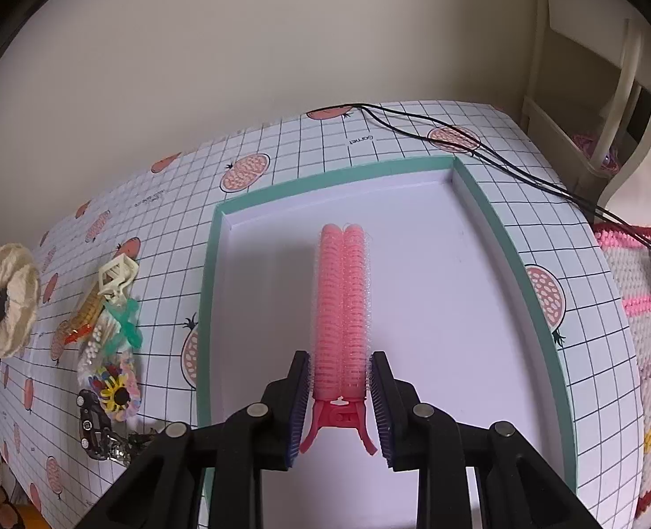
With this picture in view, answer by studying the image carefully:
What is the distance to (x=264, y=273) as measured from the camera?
0.729 ft

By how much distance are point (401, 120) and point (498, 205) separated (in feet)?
0.577

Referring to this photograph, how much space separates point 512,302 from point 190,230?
12.49 inches

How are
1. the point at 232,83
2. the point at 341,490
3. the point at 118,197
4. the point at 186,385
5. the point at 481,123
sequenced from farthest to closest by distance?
the point at 118,197 → the point at 232,83 → the point at 481,123 → the point at 186,385 → the point at 341,490

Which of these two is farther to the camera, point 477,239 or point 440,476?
point 477,239

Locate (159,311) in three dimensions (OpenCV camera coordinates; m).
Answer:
(-0.165, 0.043, 0.230)

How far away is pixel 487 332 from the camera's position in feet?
0.529

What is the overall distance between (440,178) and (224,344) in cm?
24.1

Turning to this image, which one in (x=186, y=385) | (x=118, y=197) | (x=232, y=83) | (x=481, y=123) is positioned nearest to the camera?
(x=186, y=385)

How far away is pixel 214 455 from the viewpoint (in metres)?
0.061

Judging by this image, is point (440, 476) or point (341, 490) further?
point (341, 490)

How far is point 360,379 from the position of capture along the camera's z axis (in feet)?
0.345

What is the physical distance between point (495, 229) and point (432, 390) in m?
0.129

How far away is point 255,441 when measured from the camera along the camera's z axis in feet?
0.215

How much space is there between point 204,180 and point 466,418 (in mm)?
379

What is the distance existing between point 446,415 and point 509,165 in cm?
28.8

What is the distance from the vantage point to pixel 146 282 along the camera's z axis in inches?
10.07

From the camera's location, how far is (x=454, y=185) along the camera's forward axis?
9.20 inches

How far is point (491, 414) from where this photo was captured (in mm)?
132

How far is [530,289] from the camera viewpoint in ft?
0.470

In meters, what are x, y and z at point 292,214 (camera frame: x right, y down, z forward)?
(-0.030, -0.046, 0.250)

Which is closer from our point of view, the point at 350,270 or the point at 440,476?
the point at 440,476

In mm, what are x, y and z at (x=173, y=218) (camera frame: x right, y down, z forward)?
(-190, -61, 301)
